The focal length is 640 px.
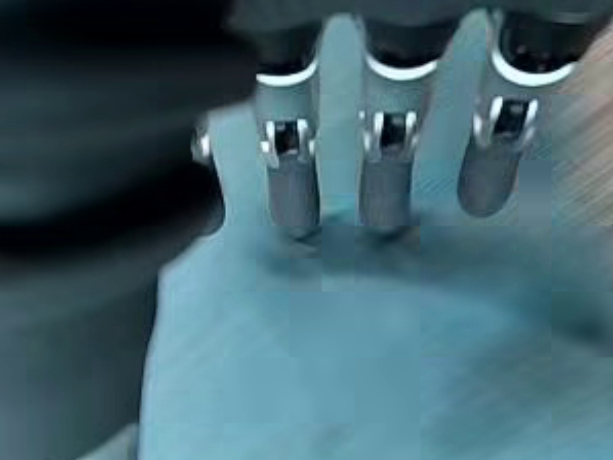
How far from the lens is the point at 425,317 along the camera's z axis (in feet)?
0.60

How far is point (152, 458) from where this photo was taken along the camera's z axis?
187 millimetres

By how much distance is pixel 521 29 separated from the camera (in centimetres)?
12.8

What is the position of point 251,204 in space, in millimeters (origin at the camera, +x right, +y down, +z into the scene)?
(-17, -8, 208)

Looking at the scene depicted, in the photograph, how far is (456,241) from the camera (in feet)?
0.64

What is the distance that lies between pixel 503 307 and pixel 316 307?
0.171 ft

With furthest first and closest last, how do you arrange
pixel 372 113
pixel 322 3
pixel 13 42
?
pixel 372 113 → pixel 322 3 → pixel 13 42

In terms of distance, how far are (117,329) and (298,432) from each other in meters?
0.13

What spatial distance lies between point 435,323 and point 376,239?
31 millimetres

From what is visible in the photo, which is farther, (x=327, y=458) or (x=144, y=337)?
(x=327, y=458)

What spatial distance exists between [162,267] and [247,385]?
5.22 inches

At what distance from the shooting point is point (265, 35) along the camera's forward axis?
0.446 feet

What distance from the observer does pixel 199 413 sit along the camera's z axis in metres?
0.19

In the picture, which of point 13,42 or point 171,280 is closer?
point 13,42

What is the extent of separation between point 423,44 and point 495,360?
8.3 centimetres

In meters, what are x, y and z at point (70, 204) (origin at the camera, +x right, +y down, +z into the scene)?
(-0.020, -0.002, 0.054)

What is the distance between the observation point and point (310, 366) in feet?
0.60

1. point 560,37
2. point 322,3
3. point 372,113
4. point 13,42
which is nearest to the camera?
point 13,42

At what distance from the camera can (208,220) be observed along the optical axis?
2.64 inches

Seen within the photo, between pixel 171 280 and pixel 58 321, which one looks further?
pixel 171 280

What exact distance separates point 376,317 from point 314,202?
37 mm

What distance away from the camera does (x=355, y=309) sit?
0.19 m

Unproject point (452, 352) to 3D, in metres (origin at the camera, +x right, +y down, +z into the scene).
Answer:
(0.040, 0.034, 0.178)
